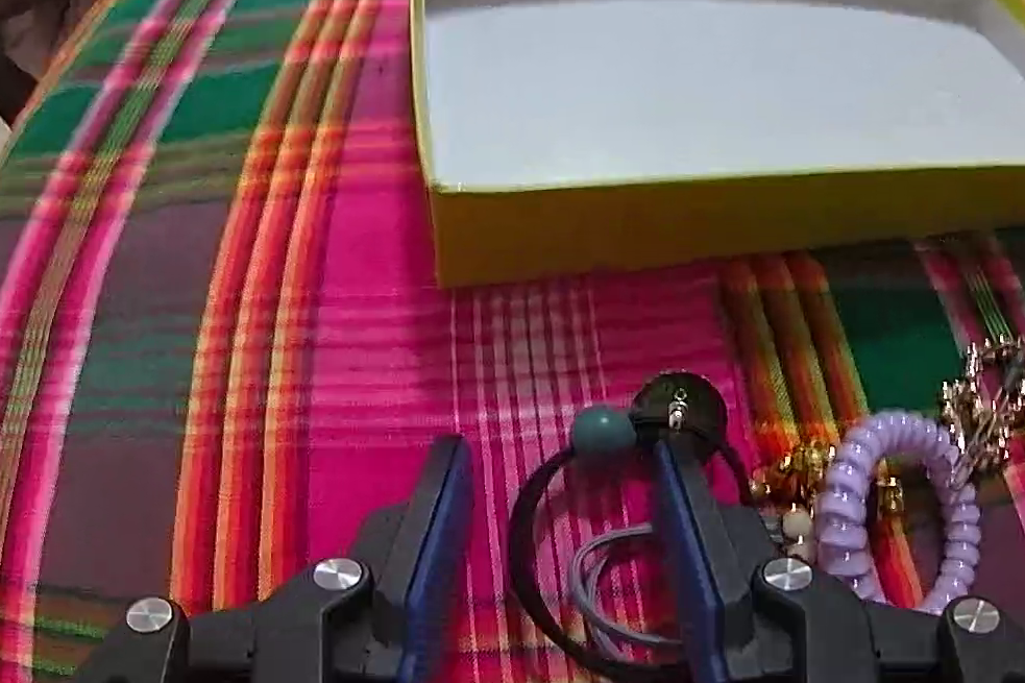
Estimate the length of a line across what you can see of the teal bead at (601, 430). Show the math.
Actual size ≈ 1.2 cm
Edge pixels: (570, 430), (634, 430)
Size in pixels = 634 - 570 = 64 px
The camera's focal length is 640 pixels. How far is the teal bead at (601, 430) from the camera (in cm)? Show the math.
Distance from the camera = focal length · actual size / size in pixels = 640 · 1.2 / 64 = 12.0 cm
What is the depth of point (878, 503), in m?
0.121
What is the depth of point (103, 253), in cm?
14.8
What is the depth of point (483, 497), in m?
0.123
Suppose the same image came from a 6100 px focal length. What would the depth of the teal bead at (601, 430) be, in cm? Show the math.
Distance from the camera = focal length · actual size / size in pixels = 6100 · 1.2 / 64 = 114.4 cm
